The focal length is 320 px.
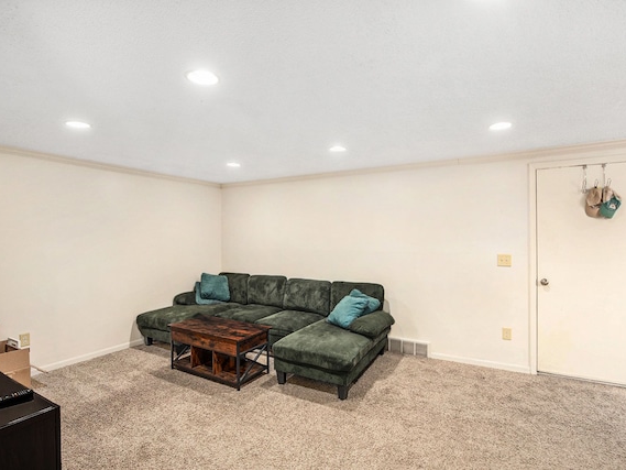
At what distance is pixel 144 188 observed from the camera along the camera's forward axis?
4413 mm

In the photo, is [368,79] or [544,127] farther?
[544,127]

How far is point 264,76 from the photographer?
171cm

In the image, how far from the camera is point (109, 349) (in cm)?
400

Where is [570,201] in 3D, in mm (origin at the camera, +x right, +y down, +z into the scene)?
(2549, -327, 3068)

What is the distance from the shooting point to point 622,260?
113 inches

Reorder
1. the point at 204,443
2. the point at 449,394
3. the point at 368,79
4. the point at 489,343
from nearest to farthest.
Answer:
the point at 368,79 → the point at 204,443 → the point at 449,394 → the point at 489,343

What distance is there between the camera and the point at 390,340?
155 inches

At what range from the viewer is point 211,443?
2.23m

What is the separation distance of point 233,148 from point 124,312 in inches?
105

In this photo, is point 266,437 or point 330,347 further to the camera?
point 330,347

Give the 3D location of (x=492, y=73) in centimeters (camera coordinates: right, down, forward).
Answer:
(95, -85, 164)

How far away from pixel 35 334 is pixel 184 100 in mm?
3101

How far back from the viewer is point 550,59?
59.5 inches

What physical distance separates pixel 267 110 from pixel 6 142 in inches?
105

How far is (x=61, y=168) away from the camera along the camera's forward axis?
3.61 metres

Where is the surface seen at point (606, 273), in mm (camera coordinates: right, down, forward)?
(2785, 364, 2928)

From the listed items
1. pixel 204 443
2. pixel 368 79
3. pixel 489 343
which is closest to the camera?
pixel 368 79

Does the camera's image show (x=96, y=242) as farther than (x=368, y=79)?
Yes

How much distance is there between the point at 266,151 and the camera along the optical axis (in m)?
3.29

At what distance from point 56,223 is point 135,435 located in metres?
2.50

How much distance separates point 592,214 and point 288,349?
10.3 feet

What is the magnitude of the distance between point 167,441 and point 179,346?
185 centimetres
